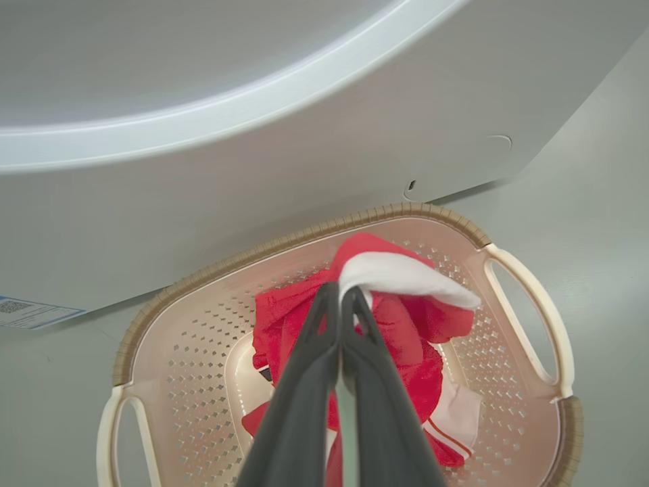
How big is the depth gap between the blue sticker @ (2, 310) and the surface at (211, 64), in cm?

Approx. 12.7 centimeters

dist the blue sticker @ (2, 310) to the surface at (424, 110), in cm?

Approx. 37.9 centimeters

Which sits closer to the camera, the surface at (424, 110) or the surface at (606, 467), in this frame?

The surface at (424, 110)

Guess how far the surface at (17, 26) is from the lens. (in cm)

Approx. 11.8 centimeters

